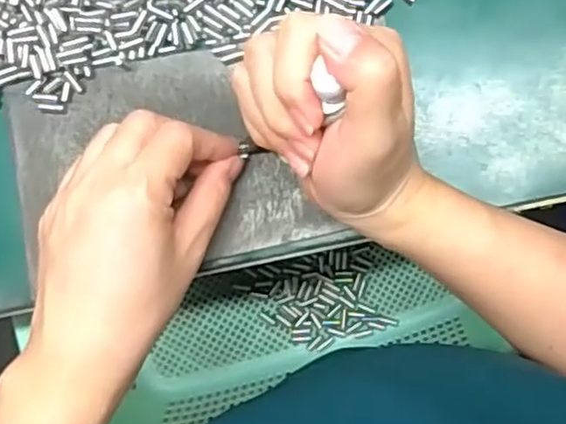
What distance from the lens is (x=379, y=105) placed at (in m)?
0.222

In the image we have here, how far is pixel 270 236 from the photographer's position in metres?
0.343

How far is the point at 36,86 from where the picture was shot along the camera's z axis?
1.183 feet

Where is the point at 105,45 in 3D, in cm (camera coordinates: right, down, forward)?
(-9.3, -9.1, 35.5)

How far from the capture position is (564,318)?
11.35 inches

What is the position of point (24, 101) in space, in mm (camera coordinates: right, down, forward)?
(-134, -62, 365)

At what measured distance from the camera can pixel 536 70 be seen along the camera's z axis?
32.3 cm

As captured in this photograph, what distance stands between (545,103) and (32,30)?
27.6cm

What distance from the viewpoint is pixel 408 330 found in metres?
0.462

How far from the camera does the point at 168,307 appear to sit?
30.7 centimetres

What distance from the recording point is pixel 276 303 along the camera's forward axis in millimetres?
483

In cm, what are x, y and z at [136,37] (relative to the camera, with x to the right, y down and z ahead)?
(-7.7, -9.6, 35.1)

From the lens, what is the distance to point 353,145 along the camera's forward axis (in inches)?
9.34
